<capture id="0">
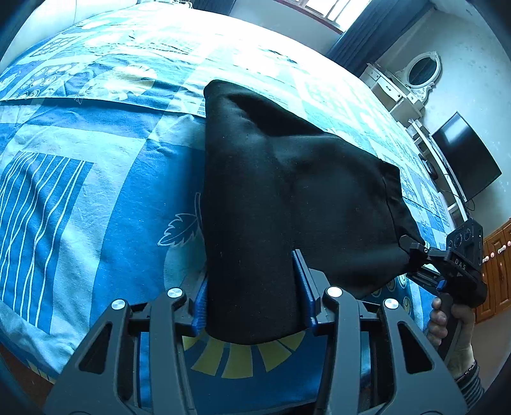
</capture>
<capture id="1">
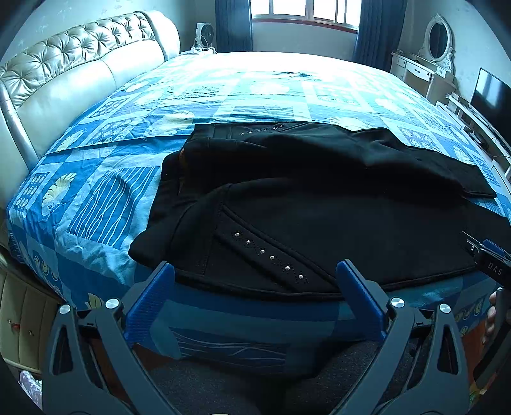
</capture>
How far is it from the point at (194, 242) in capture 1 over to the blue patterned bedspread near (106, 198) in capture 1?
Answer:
about 21.3cm
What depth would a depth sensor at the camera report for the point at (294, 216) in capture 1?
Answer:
about 22.3cm
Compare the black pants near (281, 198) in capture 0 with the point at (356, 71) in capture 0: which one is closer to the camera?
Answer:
the black pants near (281, 198) in capture 0
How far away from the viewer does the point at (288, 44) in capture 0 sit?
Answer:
about 77.8cm
